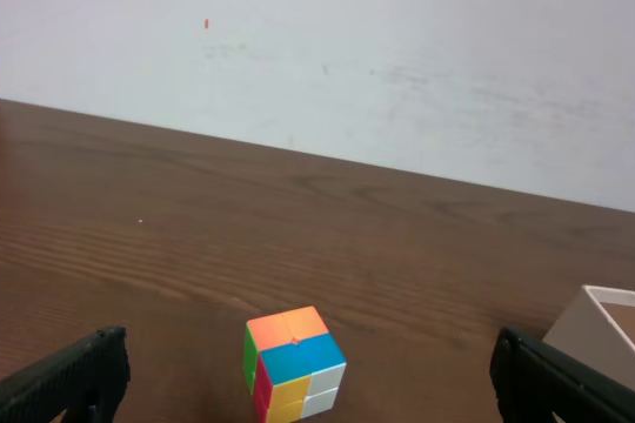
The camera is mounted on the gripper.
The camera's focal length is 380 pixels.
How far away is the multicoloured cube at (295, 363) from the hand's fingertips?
My estimate: 14 cm.
